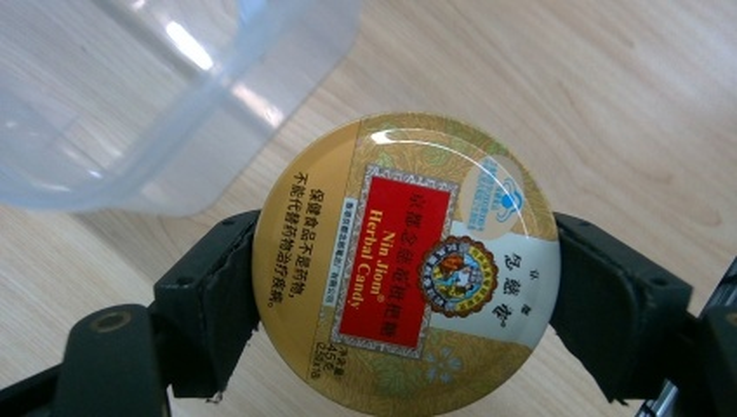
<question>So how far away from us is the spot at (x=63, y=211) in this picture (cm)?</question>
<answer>~21.1 cm</answer>
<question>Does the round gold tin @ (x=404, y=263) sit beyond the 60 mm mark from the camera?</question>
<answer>Yes</answer>
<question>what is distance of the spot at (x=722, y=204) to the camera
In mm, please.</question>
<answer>~249 mm</answer>
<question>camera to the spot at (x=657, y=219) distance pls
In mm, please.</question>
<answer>~244 mm</answer>
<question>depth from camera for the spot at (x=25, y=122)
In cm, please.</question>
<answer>~21.3 cm</answer>
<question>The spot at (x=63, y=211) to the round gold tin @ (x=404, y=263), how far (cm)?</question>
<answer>~22.3 cm</answer>
